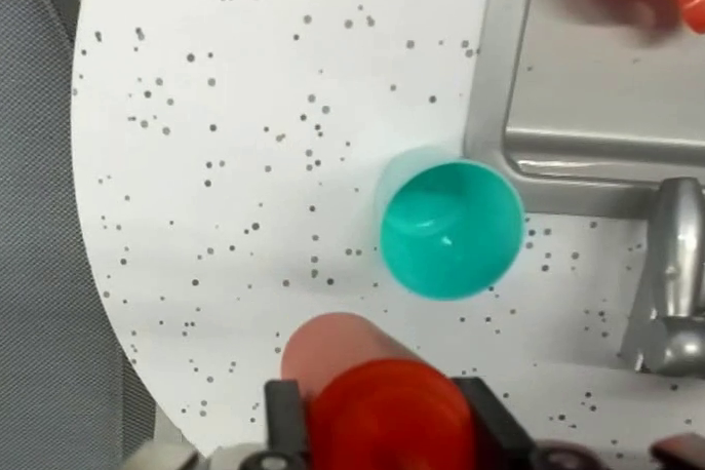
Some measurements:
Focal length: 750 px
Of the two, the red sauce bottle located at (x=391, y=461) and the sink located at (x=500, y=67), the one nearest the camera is the red sauce bottle.
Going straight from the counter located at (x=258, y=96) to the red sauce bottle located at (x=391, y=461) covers 200mm.
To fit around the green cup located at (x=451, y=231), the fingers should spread 47mm.
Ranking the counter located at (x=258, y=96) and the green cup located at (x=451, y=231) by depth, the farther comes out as the counter.
